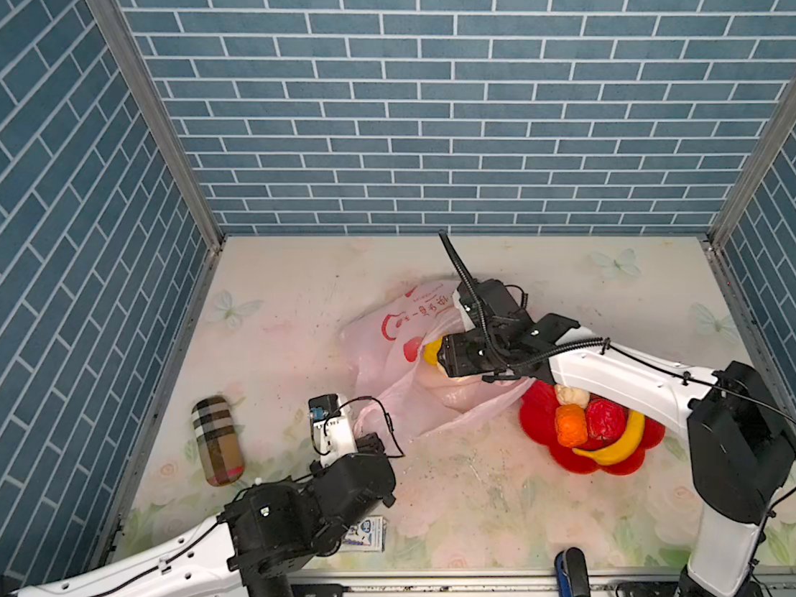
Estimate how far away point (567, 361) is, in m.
0.609
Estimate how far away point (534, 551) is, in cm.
80.9
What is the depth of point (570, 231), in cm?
128.1
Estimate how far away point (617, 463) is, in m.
0.860
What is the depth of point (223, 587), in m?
0.508
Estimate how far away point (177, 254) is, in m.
1.123
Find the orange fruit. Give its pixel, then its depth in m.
(570, 417), 0.889 m
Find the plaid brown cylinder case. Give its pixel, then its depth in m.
(221, 450), 0.875 m
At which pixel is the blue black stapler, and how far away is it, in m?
(570, 557), 0.757 m
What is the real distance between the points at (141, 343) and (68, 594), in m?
0.597
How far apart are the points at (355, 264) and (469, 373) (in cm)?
48.3
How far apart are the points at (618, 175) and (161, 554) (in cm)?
102.7
